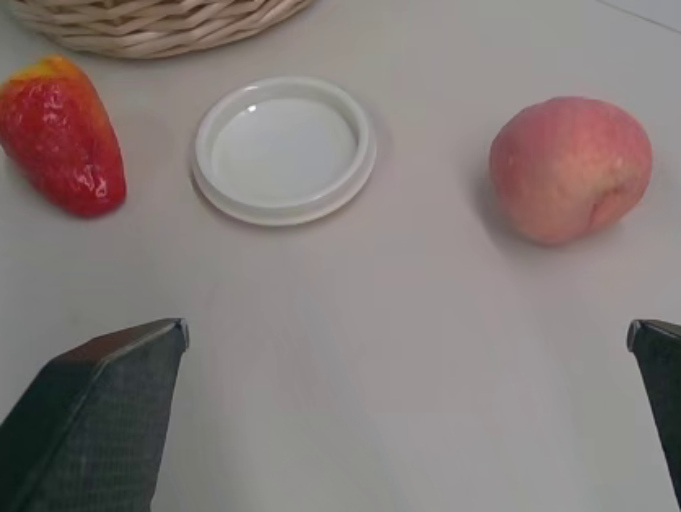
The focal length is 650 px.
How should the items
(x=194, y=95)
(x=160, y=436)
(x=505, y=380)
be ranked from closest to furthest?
(x=160, y=436), (x=505, y=380), (x=194, y=95)

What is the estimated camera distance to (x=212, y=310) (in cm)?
26.7

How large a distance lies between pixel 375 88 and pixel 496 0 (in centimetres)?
9.9

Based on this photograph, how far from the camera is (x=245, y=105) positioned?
319 mm

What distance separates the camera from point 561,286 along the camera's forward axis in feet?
0.856

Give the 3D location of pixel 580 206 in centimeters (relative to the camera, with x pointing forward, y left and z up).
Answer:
(24.5, -9.3, 1.9)

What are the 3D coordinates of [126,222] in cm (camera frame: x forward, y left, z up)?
(29.2, 9.6, 1.5)

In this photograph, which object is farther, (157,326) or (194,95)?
(194,95)

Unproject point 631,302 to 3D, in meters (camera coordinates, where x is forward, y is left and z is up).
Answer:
(0.254, -0.118, -0.019)

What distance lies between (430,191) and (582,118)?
7.6 centimetres

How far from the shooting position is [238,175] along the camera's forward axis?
300 mm

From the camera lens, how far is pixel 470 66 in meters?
0.337

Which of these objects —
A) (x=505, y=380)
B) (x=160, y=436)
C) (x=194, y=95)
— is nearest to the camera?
(x=160, y=436)

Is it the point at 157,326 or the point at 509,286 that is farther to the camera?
the point at 509,286

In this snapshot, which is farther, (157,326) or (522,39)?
(522,39)

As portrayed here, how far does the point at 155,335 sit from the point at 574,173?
191 millimetres

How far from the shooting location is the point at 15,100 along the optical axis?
0.892ft

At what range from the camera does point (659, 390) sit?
0.300ft

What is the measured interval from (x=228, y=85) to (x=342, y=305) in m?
0.142

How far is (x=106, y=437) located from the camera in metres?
0.072

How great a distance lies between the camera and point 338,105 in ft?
1.037

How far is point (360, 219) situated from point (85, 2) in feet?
0.560

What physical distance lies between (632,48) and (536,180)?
15.3 cm
